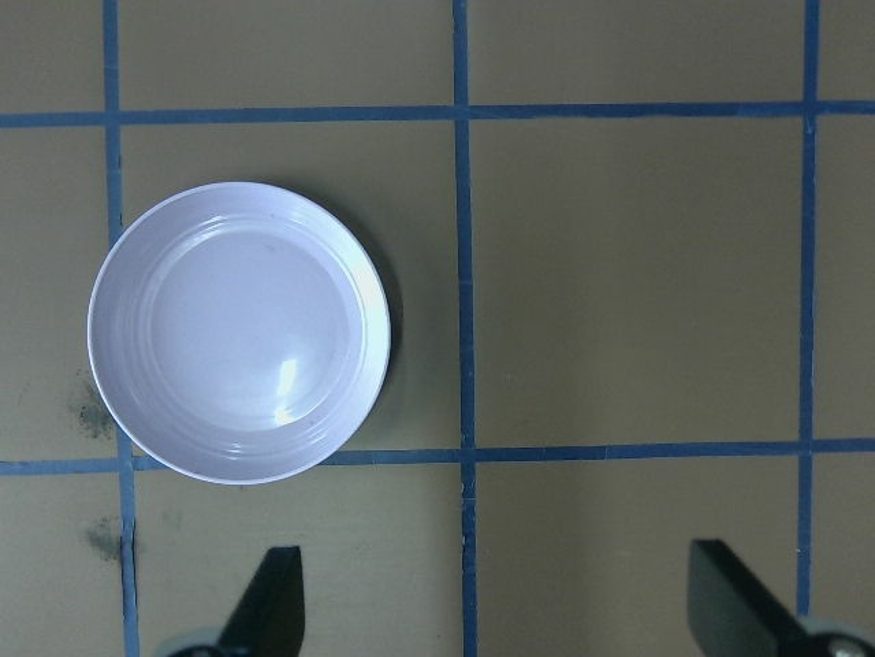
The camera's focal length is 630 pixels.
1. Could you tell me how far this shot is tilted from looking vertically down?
approx. 3 degrees
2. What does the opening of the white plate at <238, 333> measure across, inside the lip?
approx. 7.1 in
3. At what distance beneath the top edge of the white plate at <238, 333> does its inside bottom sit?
approx. 0.9 in
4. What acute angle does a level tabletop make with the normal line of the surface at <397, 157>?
approx. 90 degrees
